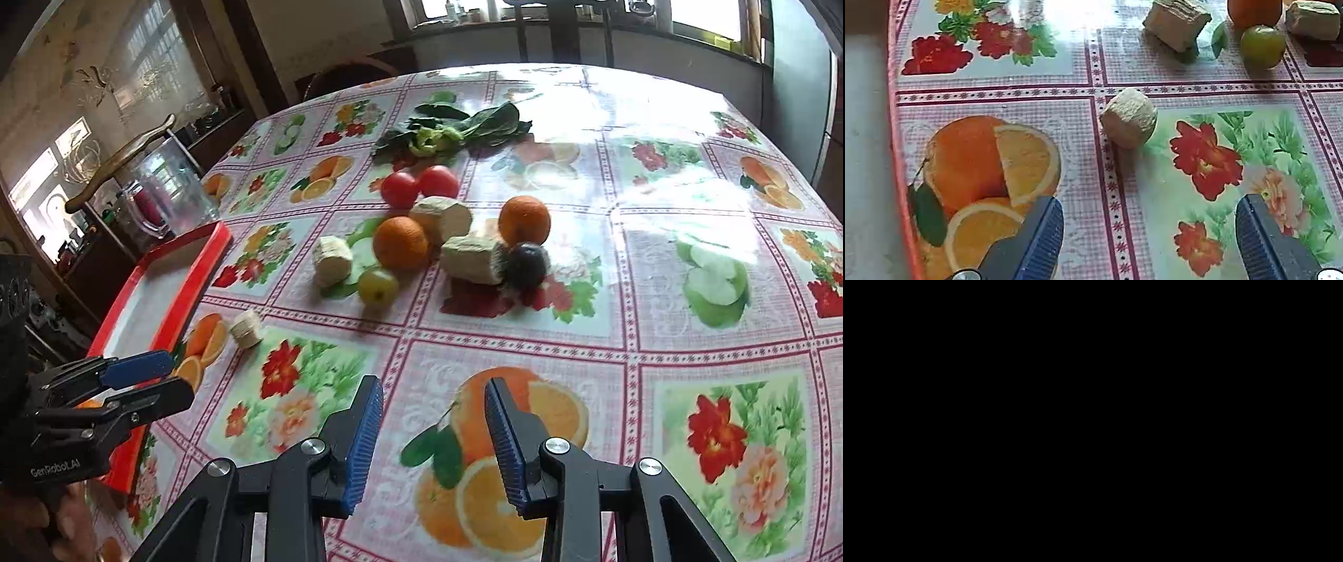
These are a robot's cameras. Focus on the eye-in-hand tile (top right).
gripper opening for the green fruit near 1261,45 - 0.028 m.
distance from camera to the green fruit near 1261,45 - 0.219 m.
